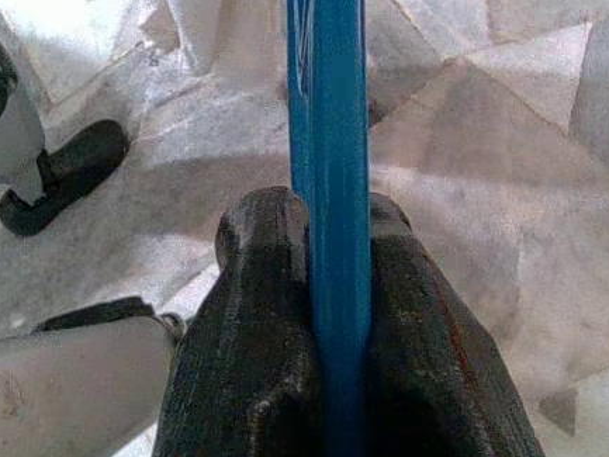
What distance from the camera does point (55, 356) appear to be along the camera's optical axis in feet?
0.843

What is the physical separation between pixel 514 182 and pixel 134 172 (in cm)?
50.2

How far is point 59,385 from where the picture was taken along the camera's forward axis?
0.247 m

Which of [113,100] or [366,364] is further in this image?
[113,100]

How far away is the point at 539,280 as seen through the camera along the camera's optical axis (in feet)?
2.390

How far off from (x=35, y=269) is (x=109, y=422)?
0.532m

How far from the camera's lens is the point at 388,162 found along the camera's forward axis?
75.4cm

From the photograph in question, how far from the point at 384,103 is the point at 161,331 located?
0.508m

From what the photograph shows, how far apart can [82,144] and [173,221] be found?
0.153 meters

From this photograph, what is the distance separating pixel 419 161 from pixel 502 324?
0.767ft

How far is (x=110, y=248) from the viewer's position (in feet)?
2.415

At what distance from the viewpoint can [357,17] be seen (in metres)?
0.062

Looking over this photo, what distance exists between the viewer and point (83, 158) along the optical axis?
72.1 centimetres

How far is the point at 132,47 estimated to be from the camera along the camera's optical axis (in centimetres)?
78.5

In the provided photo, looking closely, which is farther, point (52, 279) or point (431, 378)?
point (52, 279)

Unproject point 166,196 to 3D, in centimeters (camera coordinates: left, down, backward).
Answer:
(18.1, -4.3, -74.6)

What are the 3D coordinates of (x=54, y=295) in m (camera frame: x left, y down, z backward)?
(0.319, 0.086, -0.729)

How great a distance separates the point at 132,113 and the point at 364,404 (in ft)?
2.511

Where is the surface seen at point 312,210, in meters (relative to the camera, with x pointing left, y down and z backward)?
(-0.001, -0.002, -0.064)

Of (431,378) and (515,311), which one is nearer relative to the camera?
(431,378)

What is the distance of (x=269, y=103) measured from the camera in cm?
76.7
